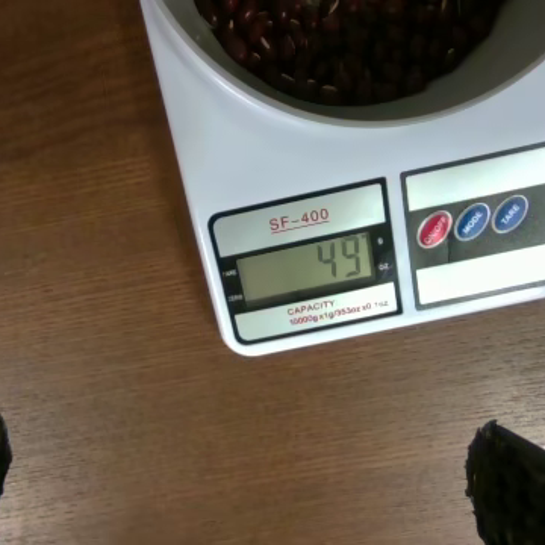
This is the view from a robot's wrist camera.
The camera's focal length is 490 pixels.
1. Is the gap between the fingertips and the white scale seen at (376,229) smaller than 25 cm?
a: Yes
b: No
a: Yes
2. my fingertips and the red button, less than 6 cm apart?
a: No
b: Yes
a: No
